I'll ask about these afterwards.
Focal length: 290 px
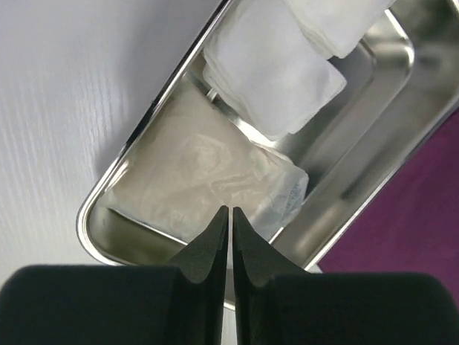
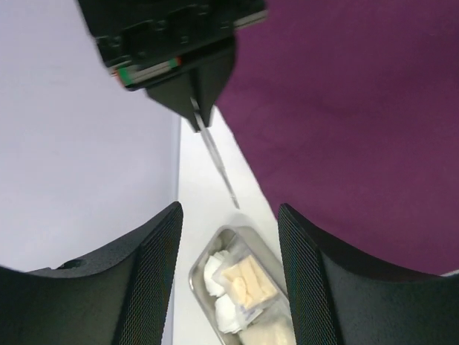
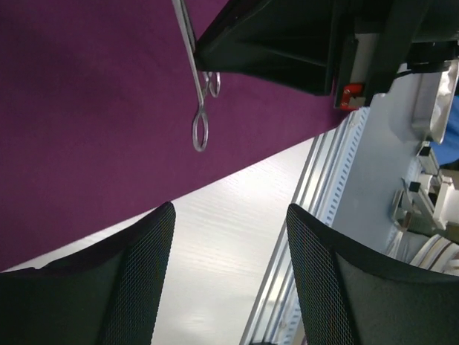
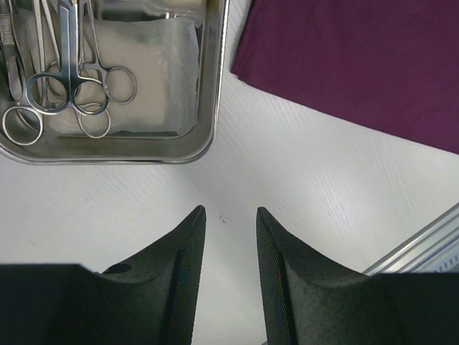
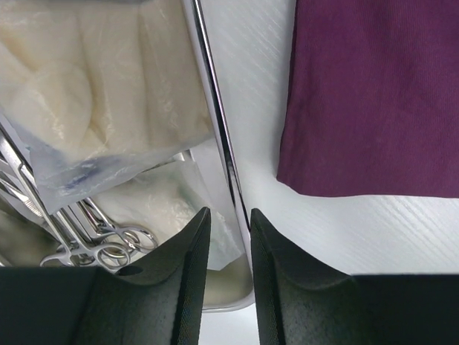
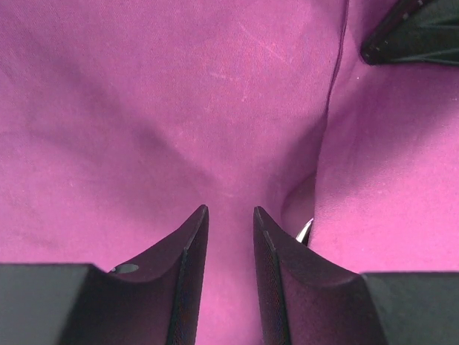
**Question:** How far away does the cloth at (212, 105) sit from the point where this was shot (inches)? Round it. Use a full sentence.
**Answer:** The distance from the camera to the cloth at (212, 105) is 6 inches.

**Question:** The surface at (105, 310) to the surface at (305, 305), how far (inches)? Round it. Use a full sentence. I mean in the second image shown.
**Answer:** distance from the surface at (105, 310) to the surface at (305, 305) is roughly 3 inches

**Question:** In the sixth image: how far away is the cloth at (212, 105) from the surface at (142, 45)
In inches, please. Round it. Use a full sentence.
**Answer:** The vector from the surface at (142, 45) to the cloth at (212, 105) has a length of 2 inches.

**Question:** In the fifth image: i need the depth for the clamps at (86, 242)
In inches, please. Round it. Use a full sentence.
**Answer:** The distance from the camera to the clamps at (86, 242) is 7 inches.

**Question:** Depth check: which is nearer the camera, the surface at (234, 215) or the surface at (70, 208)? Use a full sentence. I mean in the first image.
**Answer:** Looking at the surface at (234, 215) and the surface at (70, 208), what sits nearer the lens is the surface at (234, 215).

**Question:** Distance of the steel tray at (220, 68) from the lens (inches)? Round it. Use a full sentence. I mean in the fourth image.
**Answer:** The steel tray at (220, 68) has a depth from the camera of 9 inches.

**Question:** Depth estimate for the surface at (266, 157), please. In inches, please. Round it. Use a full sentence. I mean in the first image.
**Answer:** The surface at (266, 157) lies at roughly 7 inches from the camera.

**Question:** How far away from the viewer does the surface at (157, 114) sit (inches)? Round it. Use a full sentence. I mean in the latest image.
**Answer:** Looking through the camera, the surface at (157, 114) is about 6 inches away.

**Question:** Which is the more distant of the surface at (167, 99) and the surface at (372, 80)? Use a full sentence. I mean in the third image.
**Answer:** Between the surface at (167, 99) and the surface at (372, 80), the one lying at greater depth is the surface at (167, 99).

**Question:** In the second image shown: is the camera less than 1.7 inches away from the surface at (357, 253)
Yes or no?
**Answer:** no

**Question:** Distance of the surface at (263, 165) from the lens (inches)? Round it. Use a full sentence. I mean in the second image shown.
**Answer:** Measured from the camera, the surface at (263, 165) is 17 inches away.

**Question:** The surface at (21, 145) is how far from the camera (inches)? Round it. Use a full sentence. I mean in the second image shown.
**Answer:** Along the camera's viewing axis, the surface at (21, 145) is 16 inches out.

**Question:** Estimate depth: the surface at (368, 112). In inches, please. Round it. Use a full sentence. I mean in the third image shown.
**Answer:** From where the picture was taken, the surface at (368, 112) is about 21 inches away.

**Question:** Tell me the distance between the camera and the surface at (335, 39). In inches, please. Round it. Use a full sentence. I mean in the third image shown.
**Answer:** The surface at (335, 39) is at a depth of 5 inches.

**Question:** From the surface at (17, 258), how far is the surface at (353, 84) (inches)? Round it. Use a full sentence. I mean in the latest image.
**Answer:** The direct distance between the surface at (17, 258) and the surface at (353, 84) works out to 9 inches.

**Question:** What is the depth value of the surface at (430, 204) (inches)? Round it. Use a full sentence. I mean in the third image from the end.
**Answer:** The z-distance from the camera to the surface at (430, 204) is 17 inches.

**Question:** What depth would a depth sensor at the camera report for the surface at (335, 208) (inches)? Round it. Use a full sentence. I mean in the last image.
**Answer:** Measured from the camera, the surface at (335, 208) is 6 inches away.

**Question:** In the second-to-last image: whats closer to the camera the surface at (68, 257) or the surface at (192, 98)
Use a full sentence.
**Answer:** Between the surface at (192, 98) and the surface at (68, 257), the nearer to the camera turns out to be the surface at (192, 98).

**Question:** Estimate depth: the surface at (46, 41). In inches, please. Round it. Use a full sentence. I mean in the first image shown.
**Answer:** The estimated depth of the surface at (46, 41) from the camera is 6 inches.

